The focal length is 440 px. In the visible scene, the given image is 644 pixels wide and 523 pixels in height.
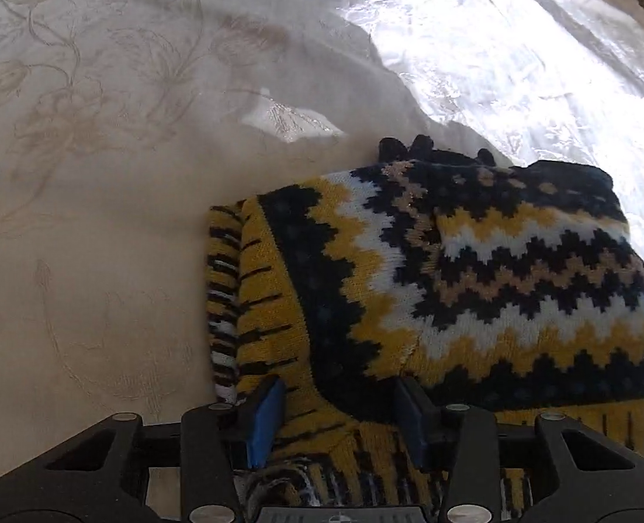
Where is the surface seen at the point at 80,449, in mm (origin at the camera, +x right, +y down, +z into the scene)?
(-53, 40, 77)

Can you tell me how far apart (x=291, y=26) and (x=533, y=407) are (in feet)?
0.92

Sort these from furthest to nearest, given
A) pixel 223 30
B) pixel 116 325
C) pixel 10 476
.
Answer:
pixel 223 30 → pixel 116 325 → pixel 10 476

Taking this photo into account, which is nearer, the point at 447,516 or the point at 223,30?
the point at 447,516

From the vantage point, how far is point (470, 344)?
14.6 centimetres

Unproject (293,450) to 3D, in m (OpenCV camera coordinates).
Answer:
(-0.010, 0.063, 0.135)

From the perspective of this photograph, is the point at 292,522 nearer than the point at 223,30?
Yes

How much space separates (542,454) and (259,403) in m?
0.07

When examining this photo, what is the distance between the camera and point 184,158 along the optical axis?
0.19 m

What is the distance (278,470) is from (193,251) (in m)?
0.09

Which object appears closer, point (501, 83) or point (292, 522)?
point (292, 522)

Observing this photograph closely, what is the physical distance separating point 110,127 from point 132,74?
4.7cm

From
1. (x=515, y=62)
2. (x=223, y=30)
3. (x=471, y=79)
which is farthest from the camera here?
(x=515, y=62)

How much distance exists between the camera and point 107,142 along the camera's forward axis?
0.18 metres

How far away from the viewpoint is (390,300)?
15.3 cm

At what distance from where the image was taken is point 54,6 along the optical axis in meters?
0.22

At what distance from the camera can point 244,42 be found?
0.831 feet

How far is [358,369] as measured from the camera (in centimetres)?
14.4

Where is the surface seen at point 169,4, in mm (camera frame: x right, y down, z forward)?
(-110, -185, 258)

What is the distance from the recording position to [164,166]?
7.42 inches

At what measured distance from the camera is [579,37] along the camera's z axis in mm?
533

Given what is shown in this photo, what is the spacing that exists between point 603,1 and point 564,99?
0.91 m

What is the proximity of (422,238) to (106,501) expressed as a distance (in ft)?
0.46
